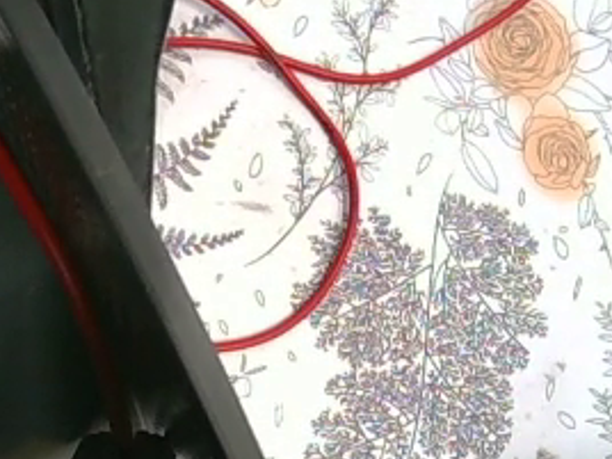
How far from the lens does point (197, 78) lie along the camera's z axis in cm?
30.1

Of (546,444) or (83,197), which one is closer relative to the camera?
(83,197)

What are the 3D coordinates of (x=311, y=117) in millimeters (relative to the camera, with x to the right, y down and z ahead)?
(1, -37, 312)

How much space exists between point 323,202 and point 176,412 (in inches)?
8.02

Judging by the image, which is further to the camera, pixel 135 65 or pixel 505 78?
pixel 505 78

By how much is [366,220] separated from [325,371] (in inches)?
2.08

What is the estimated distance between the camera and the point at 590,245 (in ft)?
1.108

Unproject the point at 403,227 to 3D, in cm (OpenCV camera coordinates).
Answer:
(3.1, 0.0, 31.5)

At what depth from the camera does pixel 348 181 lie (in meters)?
0.312

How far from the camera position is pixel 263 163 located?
0.994 ft

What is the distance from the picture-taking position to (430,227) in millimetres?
318

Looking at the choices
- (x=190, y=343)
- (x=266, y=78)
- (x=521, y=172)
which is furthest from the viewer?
(x=521, y=172)

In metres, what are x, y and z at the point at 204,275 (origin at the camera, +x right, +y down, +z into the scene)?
(-0.033, 0.015, 0.288)

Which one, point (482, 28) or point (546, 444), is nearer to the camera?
point (546, 444)

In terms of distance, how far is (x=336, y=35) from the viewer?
0.321m

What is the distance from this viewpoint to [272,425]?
286 millimetres

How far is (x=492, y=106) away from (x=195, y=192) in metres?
0.112

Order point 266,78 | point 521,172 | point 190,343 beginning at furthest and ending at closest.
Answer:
point 521,172 > point 266,78 > point 190,343

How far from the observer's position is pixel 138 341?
0.107 m

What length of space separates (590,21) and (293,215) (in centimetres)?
13.6

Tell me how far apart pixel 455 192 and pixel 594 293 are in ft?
0.201

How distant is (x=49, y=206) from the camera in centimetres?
12.3

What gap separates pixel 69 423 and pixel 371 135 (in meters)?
0.197
